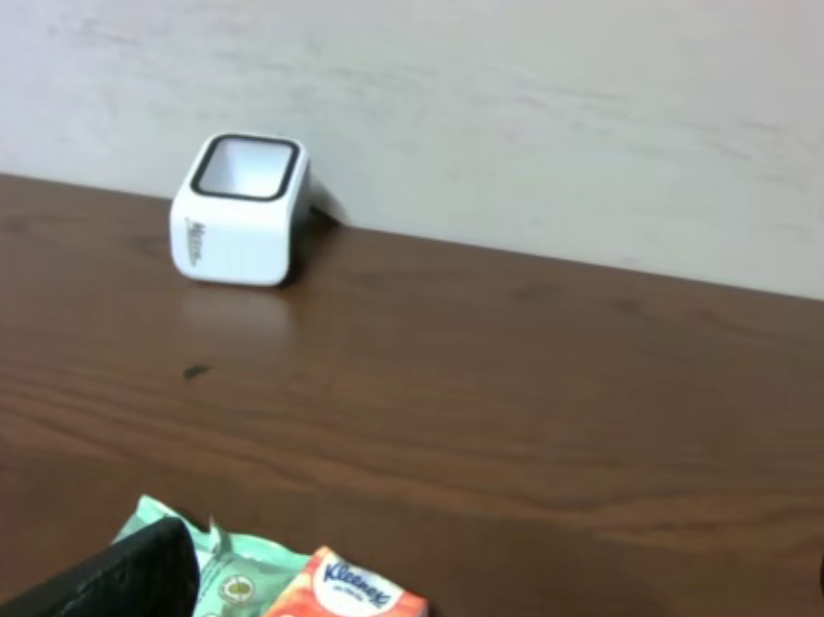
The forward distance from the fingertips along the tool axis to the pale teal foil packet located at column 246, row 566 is 10.9 centimeters.
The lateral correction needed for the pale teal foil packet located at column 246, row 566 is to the left.
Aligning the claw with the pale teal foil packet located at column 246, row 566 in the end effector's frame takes 9.8 centimeters left and 10.6 centimeters down.
